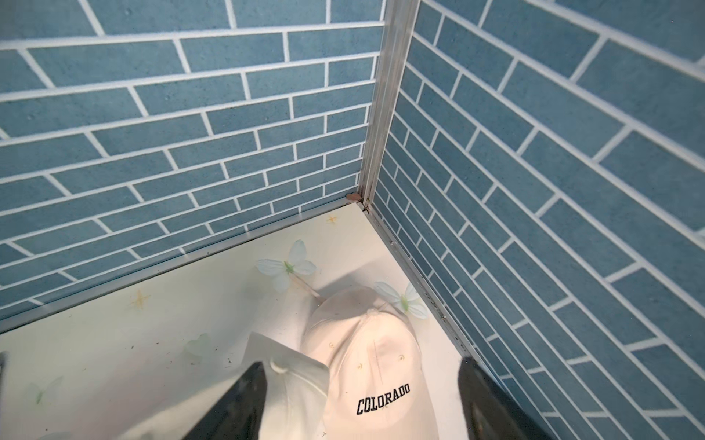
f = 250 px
1. State the distance between the gripper fingertips and the beige cap near column 358, row 336. Report lengths in millimeters. Tell me briefly.
288 millimeters in a straight line.
